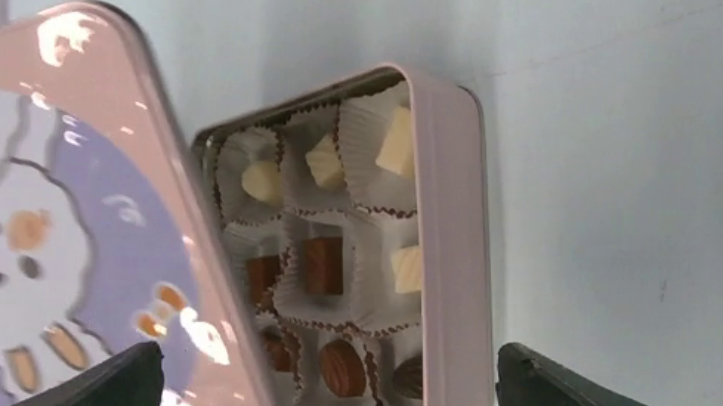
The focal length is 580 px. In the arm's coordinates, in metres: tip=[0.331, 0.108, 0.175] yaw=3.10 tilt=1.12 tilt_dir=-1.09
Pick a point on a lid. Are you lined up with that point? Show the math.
Lid: pixel (36, 232)
Spot straight below the gripper: (583, 323)
Offset right in the picture ≈ -0.129 m
Offset up in the picture ≈ 0.038 m
Picture right, in the arm's axes = (cos(yaw), sin(yaw)) = (cos(3.10), sin(3.10)) = (-0.999, 0.042)
Picture up, in the arm's axes = (-sin(yaw), cos(yaw)) = (-0.042, -0.999)
Move = offset right * picture right + offset up * picture up = -0.129 * (-0.999, 0.042) + 0.038 * (-0.042, -0.999) = (0.127, -0.043) m
New position = tip + move = (0.331, 0.108) + (0.127, -0.043) = (0.458, 0.065) m
Length of the move = sqrt(0.127^2 + (-0.043)^2) = 0.134 m
Lined up (within 0.02 m)? 0.134 >= 0.02, so no
